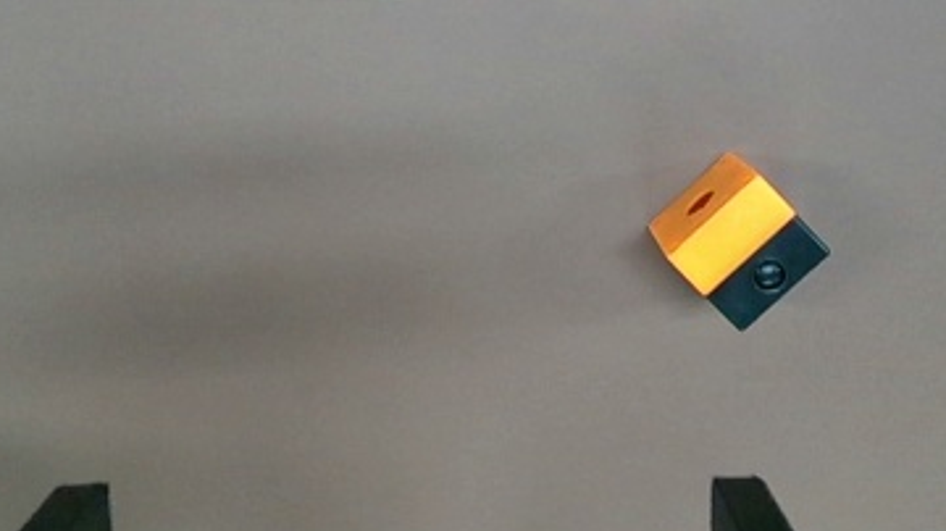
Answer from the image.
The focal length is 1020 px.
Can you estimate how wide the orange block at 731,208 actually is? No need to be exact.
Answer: Around 0.07 m
